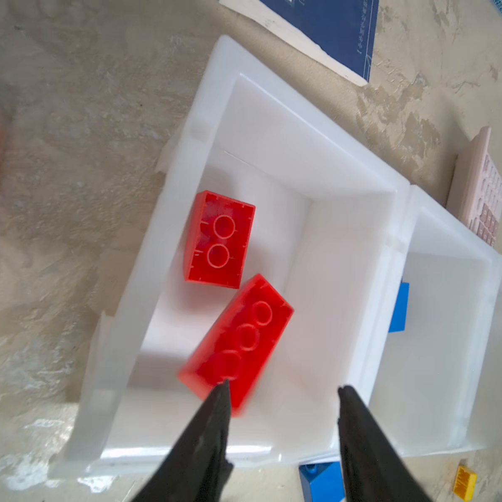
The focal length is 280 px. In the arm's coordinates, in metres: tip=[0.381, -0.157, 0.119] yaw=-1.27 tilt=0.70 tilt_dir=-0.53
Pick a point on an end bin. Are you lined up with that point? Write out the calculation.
End bin: pixel (302, 109)
Spot straight below the gripper: (234, 360)
Offset right in the image ≈ 0.023 m
Offset up in the image ≈ 0.104 m
Image right, in the arm's axes = (cos(yaw), sin(yaw)) = (cos(-1.27), sin(-1.27)) = (0.296, -0.955)
Image up, in the arm's axes = (-sin(yaw), cos(yaw)) = (0.955, 0.296)
Move = offset right · image right + offset up · image up = 0.023 · (0.296, -0.955) + 0.104 · (0.955, 0.296) = (0.106, 0.009) m
New position = tip + move = (0.381, -0.157) + (0.106, 0.009) = (0.487, -0.148) m
Distance to move = √(0.106² + 0.009²) = 0.106 m
Lined up (within 0.02 m)? 0.106 ≥ 0.02, so no
